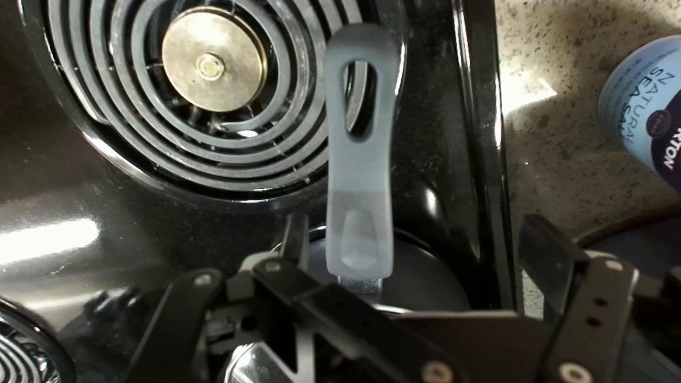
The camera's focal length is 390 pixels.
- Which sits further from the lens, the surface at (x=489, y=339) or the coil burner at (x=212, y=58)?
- The coil burner at (x=212, y=58).
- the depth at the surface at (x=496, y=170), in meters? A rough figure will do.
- 0.28 meters.
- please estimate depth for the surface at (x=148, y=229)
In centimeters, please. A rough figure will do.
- 33 centimeters.
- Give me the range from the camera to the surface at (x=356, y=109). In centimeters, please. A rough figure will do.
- 25 centimeters.
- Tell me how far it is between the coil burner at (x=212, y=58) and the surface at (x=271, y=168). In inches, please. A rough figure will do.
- 3 inches.
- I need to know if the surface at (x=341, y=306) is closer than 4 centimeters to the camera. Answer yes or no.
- No.
